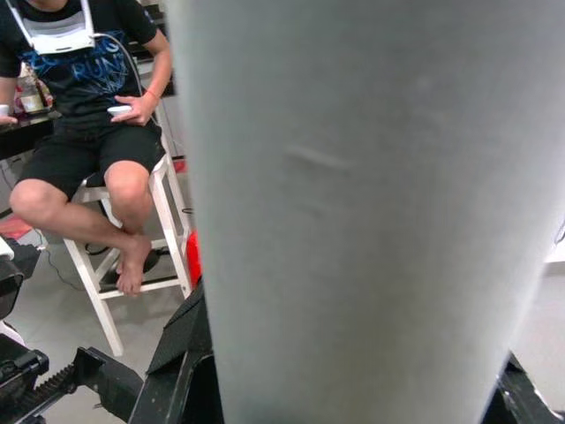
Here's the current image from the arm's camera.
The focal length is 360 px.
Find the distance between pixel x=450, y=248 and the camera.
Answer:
4.5 centimetres, roughly.
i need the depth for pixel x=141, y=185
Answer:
Maybe 111.6 centimetres.
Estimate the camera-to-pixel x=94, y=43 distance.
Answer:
Approximately 112.2 centimetres.
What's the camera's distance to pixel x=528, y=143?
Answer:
About 4.0 centimetres.
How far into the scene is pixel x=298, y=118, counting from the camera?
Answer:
It's 4.0 centimetres away.
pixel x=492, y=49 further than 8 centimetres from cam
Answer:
no
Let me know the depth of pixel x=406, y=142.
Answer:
About 3.9 centimetres.
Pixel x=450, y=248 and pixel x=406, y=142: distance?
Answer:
Around 1.6 centimetres, point to point.
